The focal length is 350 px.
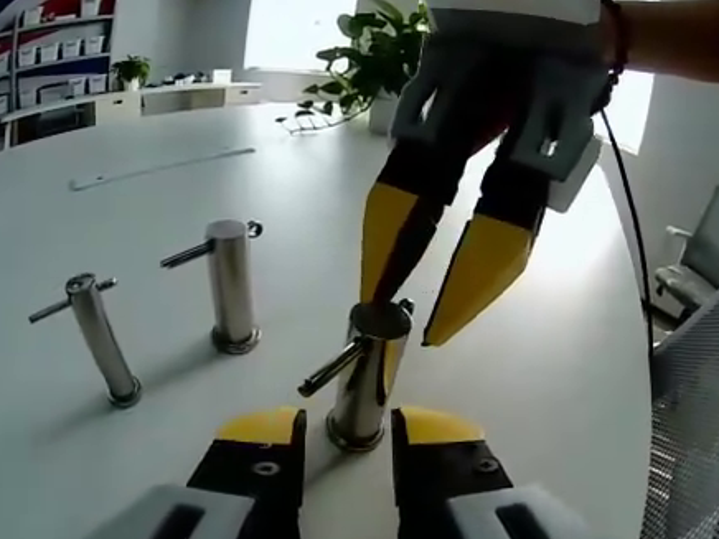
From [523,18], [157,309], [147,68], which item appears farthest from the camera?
[147,68]

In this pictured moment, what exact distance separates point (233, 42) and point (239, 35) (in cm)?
17.5

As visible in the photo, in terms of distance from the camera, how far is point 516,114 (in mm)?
114

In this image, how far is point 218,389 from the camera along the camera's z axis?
0.145 metres

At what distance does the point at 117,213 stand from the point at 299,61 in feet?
12.154

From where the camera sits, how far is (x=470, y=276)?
10.7 centimetres

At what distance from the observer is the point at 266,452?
0.081 metres

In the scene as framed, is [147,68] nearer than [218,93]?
Yes

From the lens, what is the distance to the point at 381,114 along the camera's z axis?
773 mm

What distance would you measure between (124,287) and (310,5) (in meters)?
3.892

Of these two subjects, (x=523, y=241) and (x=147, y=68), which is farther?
(x=147, y=68)

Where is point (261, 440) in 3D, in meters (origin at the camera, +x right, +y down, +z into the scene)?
(-0.027, 0.048, 0.086)

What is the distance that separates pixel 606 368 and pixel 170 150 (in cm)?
62.4

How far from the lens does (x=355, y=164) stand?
0.519 meters

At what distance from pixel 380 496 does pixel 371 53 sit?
0.849m

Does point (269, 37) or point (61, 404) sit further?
point (269, 37)

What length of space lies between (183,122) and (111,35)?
15.792 ft

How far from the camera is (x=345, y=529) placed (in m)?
0.099

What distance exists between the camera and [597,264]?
33.2cm

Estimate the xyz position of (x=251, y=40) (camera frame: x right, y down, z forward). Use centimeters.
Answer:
(-133.4, -289.1, 355.8)

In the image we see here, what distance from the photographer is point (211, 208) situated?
1.021ft

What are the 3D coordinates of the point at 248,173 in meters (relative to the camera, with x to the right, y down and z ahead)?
(-0.140, -0.121, 0.414)

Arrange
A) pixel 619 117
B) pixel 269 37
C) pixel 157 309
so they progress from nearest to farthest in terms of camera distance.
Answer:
1. pixel 157 309
2. pixel 619 117
3. pixel 269 37
